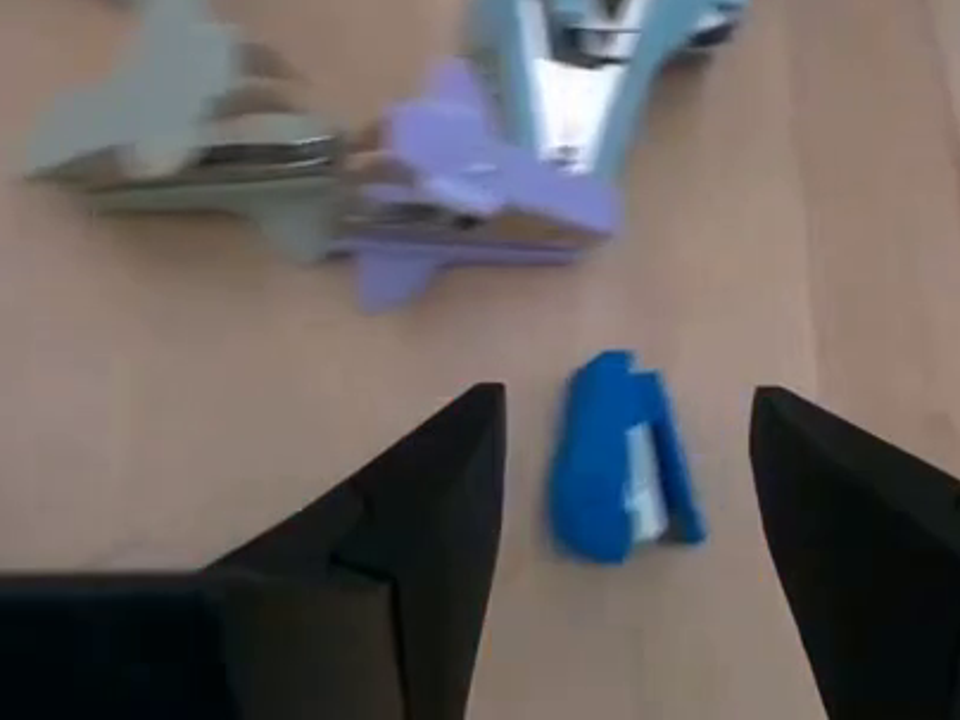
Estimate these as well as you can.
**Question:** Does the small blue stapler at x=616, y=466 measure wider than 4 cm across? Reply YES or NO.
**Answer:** NO

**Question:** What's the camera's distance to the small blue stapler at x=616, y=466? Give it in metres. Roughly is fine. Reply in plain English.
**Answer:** The small blue stapler at x=616, y=466 is at a depth of 0.14 m.

